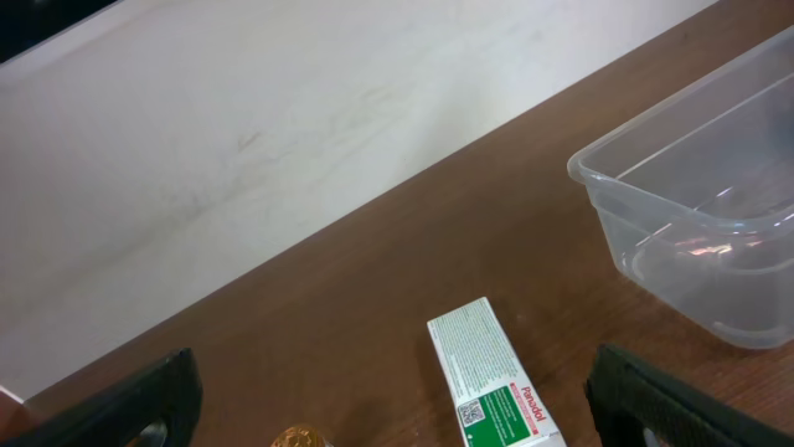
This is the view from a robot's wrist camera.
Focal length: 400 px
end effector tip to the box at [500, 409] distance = 16.7 centimetres
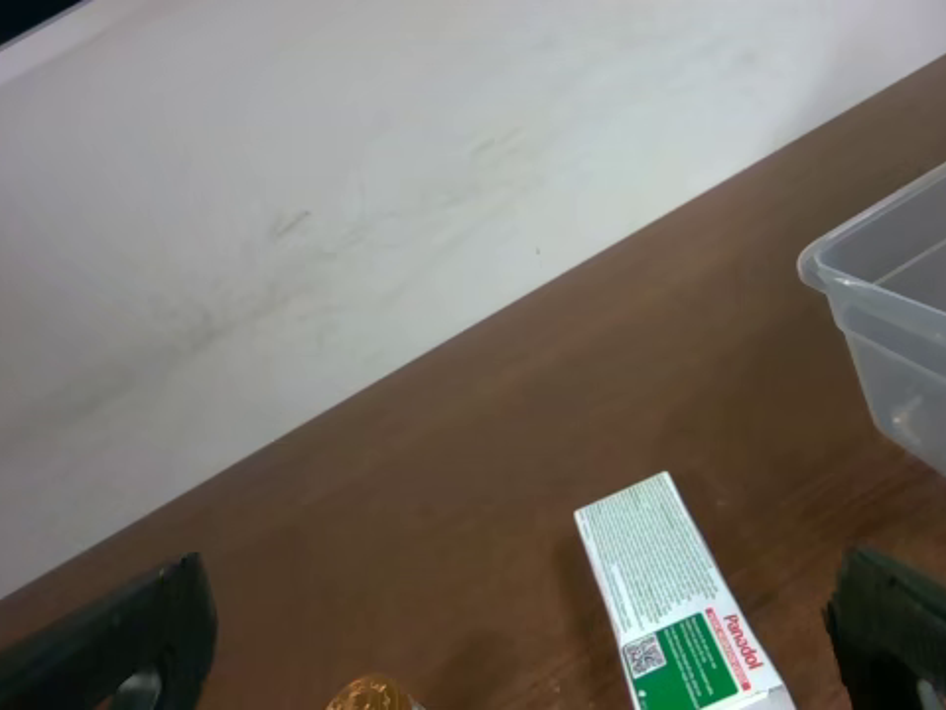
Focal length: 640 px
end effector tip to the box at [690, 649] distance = 16.8 centimetres
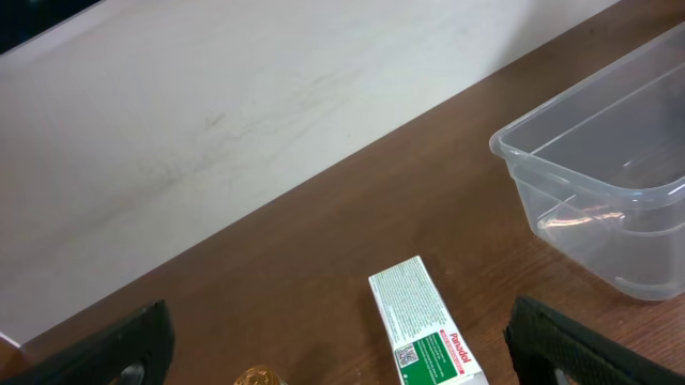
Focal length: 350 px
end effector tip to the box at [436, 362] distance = 16.3 centimetres
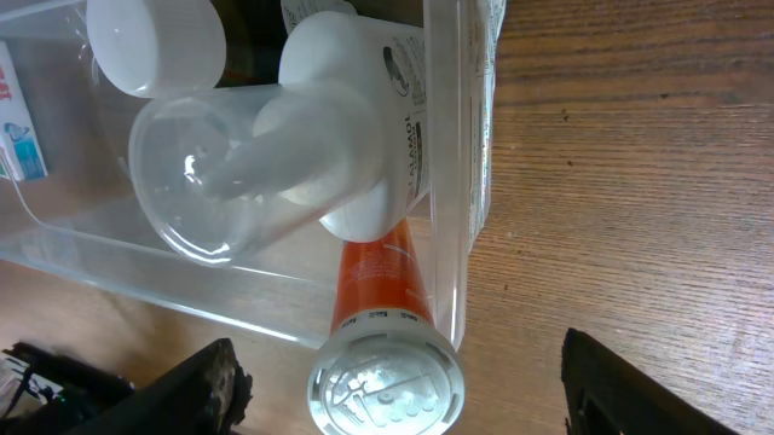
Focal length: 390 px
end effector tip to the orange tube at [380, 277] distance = 2.1 centimetres
